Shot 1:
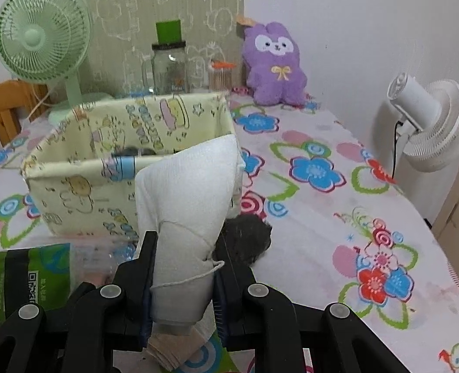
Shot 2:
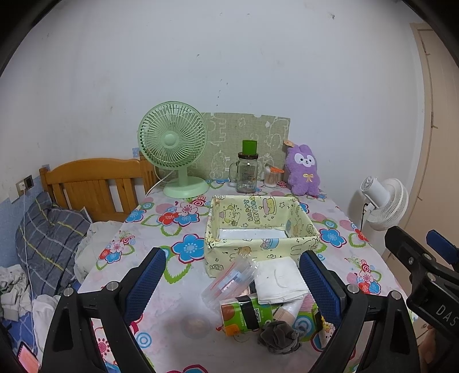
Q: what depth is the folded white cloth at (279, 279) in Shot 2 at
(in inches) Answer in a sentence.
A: The depth of the folded white cloth at (279, 279) in Shot 2 is 8.8 inches.
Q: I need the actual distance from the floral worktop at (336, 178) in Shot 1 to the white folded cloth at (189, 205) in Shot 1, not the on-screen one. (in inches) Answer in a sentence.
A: The floral worktop at (336, 178) in Shot 1 and the white folded cloth at (189, 205) in Shot 1 are 11.6 inches apart.
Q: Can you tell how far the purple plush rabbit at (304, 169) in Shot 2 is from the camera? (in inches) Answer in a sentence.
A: From the lens, the purple plush rabbit at (304, 169) in Shot 2 is about 24.6 inches away.
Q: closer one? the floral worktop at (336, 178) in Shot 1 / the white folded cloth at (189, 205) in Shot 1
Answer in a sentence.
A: Between the floral worktop at (336, 178) in Shot 1 and the white folded cloth at (189, 205) in Shot 1, the one closer to the camera is the white folded cloth.
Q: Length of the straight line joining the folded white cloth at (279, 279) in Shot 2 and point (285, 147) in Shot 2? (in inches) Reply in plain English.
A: Straight-line distance, the folded white cloth at (279, 279) in Shot 2 to point (285, 147) in Shot 2: 24.0 inches.
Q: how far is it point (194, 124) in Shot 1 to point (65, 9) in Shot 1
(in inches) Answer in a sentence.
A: The segment joining point (194, 124) in Shot 1 and point (65, 9) in Shot 1 has a length of 13.0 inches.
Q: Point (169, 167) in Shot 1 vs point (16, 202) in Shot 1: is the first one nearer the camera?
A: yep
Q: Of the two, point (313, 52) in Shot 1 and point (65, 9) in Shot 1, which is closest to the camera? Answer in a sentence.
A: Between point (313, 52) in Shot 1 and point (65, 9) in Shot 1, the one closer to the camera is point (65, 9) in Shot 1.
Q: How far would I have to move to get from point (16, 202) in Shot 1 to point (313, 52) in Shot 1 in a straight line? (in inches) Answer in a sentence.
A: distance from point (16, 202) in Shot 1 to point (313, 52) in Shot 1 is roughly 29.2 inches
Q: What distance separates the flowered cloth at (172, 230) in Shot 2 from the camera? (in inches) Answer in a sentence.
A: The flowered cloth at (172, 230) in Shot 2 is at a depth of 17.1 inches.
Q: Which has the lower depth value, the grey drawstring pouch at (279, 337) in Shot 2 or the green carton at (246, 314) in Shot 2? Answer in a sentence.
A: In the depth comparison of the grey drawstring pouch at (279, 337) in Shot 2 and the green carton at (246, 314) in Shot 2, the closer one is the grey drawstring pouch.
